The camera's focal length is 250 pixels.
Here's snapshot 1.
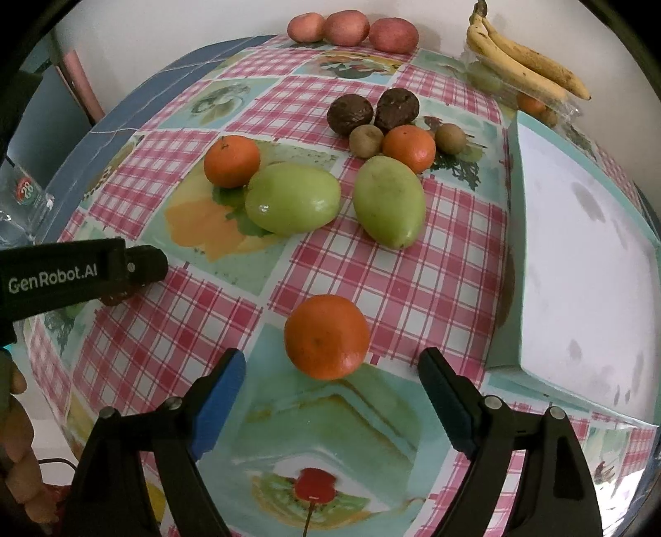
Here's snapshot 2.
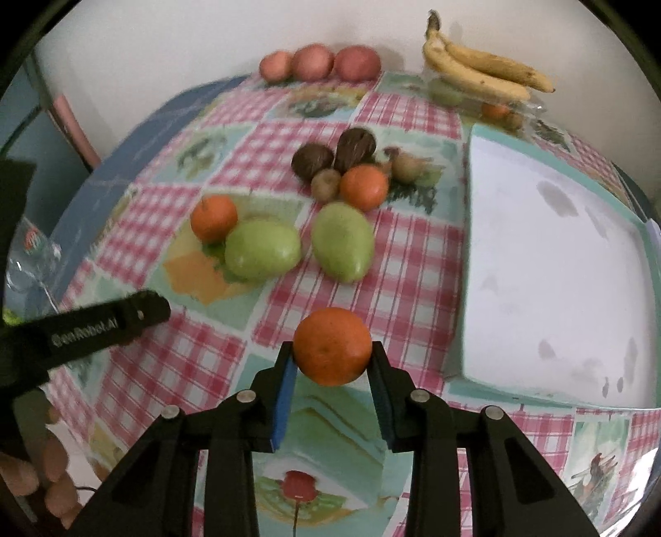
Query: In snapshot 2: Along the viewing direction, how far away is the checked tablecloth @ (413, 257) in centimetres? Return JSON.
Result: {"estimate_cm": 16.6}
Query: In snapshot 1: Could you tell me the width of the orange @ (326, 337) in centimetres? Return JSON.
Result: {"estimate_cm": 3.4}
